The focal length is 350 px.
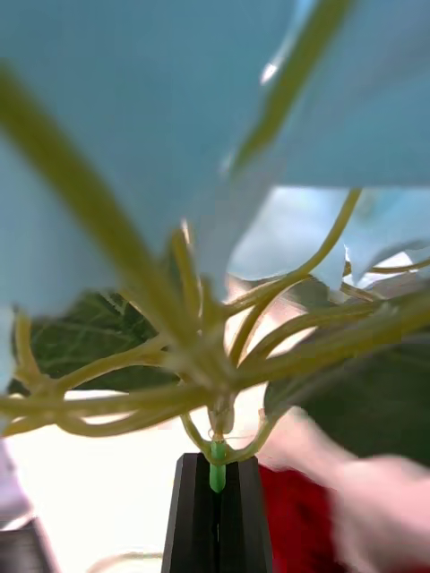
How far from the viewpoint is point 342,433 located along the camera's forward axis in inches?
9.41

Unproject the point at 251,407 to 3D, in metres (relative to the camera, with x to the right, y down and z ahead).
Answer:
(0.026, 0.078, 0.228)

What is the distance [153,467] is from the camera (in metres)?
0.335

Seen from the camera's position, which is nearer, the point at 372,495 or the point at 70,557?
the point at 372,495

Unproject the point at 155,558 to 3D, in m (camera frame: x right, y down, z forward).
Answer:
(-0.051, 0.251, 0.322)

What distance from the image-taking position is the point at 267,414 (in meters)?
0.221

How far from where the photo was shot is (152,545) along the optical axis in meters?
0.326

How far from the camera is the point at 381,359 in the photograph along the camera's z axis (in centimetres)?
19.2

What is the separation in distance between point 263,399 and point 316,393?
35mm

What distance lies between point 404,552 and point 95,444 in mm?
305

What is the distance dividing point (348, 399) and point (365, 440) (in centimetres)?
3.9

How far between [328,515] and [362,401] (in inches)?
3.17

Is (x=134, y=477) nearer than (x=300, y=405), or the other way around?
(x=300, y=405)

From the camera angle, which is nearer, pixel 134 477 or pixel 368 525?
pixel 368 525

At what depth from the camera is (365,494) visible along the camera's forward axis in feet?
0.739

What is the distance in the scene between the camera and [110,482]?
0.369m

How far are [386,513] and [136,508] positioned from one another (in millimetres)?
235

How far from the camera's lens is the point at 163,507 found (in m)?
0.322

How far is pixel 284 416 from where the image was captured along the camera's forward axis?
0.724ft

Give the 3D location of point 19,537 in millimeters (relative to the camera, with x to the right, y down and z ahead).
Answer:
(-312, 409, 569)

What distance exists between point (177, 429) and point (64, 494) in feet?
0.753
